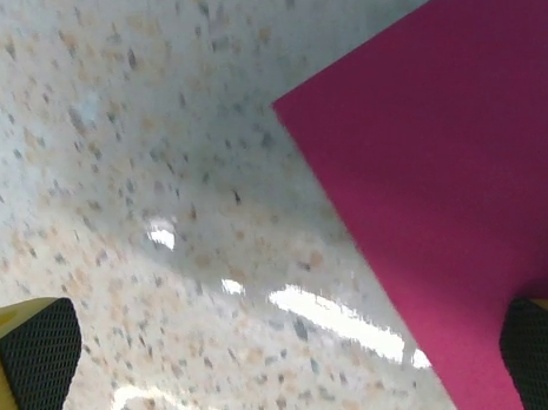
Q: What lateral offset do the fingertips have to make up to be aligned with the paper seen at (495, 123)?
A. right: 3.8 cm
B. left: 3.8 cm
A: A
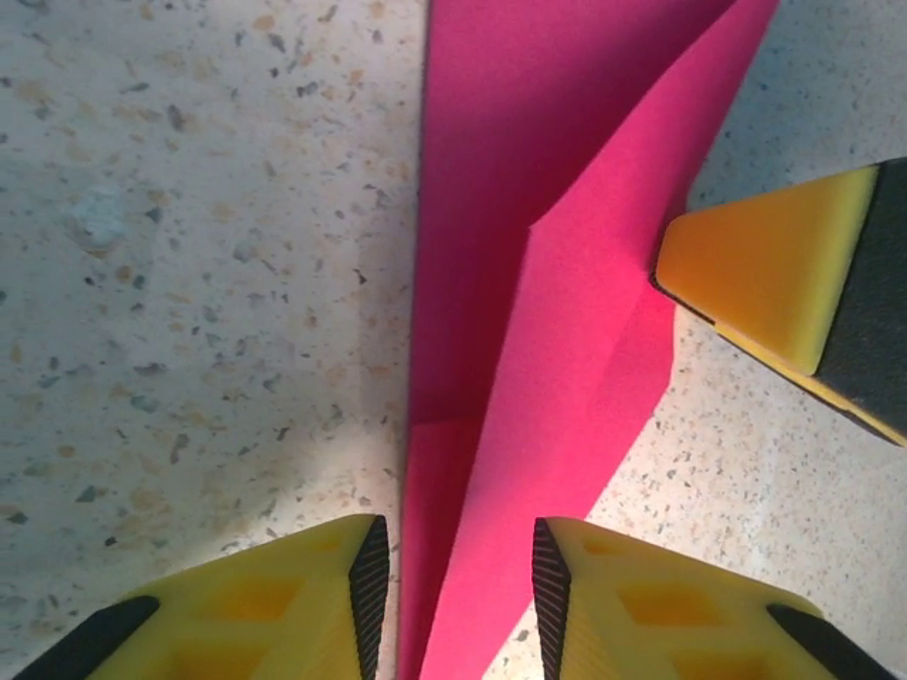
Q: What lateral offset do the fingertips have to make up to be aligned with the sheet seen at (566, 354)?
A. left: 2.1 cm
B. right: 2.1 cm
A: B
